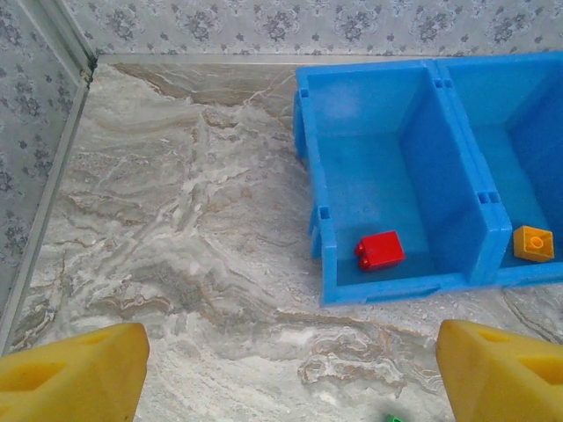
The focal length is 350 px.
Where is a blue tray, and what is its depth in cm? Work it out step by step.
Location: (431, 151)
Edge pixels: (426, 60), (440, 291)
Apparent size = √((440 - 426)² + (291 - 60)²) = 231 px
Actual size ≈ 24.4 cm
Distance = focal length · actual size / apparent size = 350 · 24.4 / 231 = 37.0 cm
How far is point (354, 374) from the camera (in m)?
0.344
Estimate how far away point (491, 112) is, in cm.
44.9
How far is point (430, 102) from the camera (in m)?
0.369
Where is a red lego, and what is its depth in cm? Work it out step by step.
Location: (378, 251)
Edge pixels: (375, 235), (383, 268)
Apparent size = √((383 - 375)² + (268 - 235)²) = 34 px
Actual size ≈ 3.6 cm
Distance = focal length · actual size / apparent size = 350 · 3.6 / 34 = 37.1 cm
